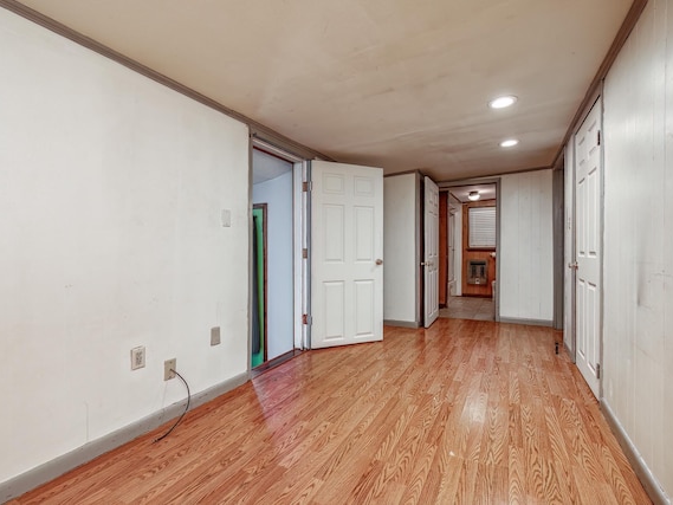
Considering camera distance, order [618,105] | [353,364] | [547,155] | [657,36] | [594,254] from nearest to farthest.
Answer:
[657,36]
[618,105]
[594,254]
[353,364]
[547,155]

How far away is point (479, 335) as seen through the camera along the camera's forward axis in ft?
13.1

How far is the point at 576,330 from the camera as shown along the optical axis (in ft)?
9.43

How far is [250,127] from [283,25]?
3.83ft

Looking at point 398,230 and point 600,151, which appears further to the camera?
point 398,230

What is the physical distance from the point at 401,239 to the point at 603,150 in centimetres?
262

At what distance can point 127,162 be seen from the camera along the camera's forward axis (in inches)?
69.8

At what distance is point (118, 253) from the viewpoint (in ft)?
5.70

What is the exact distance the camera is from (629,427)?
5.27ft

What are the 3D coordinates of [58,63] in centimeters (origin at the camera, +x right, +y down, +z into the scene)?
(-128, -87, 150)

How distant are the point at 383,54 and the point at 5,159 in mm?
1813

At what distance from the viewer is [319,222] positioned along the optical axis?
136 inches

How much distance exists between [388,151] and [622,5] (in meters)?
2.22

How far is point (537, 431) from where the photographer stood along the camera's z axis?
185 centimetres

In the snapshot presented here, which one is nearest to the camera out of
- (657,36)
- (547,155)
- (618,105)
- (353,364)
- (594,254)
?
(657,36)

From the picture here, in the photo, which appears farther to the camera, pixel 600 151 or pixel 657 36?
pixel 600 151

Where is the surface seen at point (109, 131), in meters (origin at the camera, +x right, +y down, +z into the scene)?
(-1.18, -0.63, 1.69)

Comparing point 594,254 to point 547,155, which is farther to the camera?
point 547,155

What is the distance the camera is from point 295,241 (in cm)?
353

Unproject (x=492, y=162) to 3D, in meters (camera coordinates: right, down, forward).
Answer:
(1.87, -1.08, 4.03)

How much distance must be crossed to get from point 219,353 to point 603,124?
9.37ft

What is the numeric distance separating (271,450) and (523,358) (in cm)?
248

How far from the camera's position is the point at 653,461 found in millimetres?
1341
